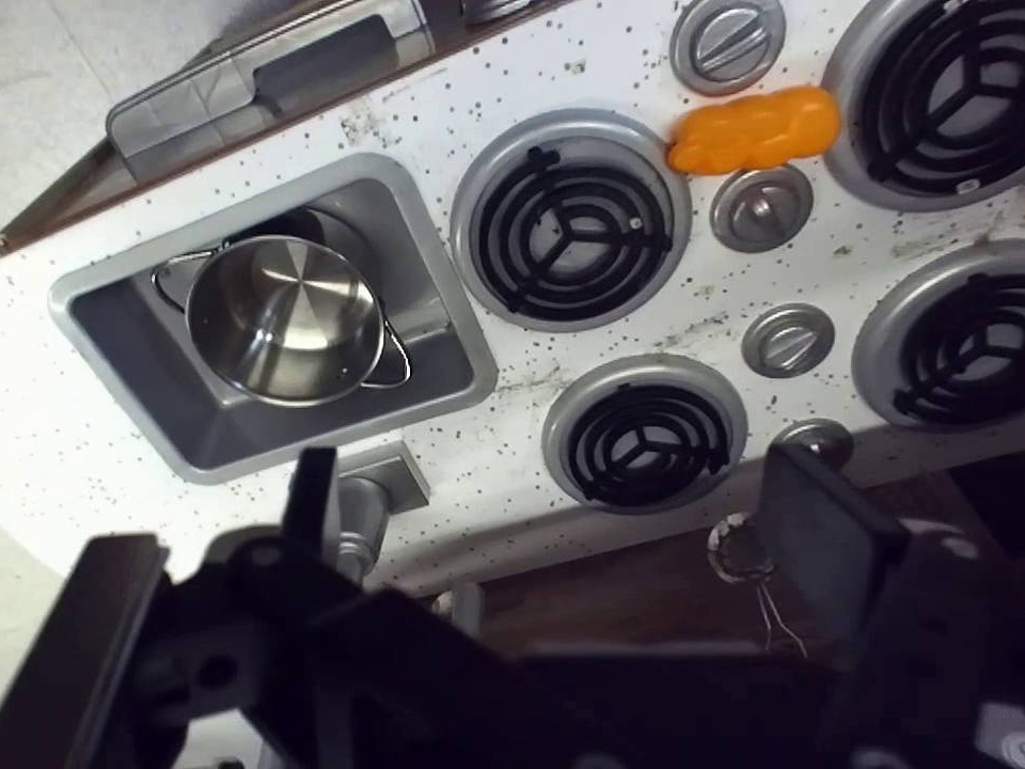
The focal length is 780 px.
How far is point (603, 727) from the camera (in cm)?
7.4
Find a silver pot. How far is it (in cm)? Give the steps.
Pixel: (287, 324)
Edge pixels: (193, 344), (376, 299)
Apparent size = √((376 − 193)² + (344 − 299)²) = 188 px
Real size ≈ 12.9 cm
Depth = focal length × real size / apparent size = 780 × 12.9 / 188 = 53.5 cm
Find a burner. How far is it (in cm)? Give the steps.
Pixel: (572, 217)
Edge pixels: (453, 221), (690, 221)
Apparent size = 690 − 453 = 237 px
Real size ≈ 13.2 cm
Depth = focal length × real size / apparent size = 780 × 13.2 / 237 = 43.4 cm
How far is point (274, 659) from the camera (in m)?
0.115
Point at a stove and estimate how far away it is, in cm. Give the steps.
Pixel: (643, 434)
Edge pixels: (544, 456), (744, 412)
Apparent size = √((744 − 544)² + (456 − 412)²) = 205 px
Real size ≈ 13.2 cm
Depth = focal length × real size / apparent size = 780 × 13.2 / 205 = 50.2 cm
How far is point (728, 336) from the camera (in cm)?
48.6
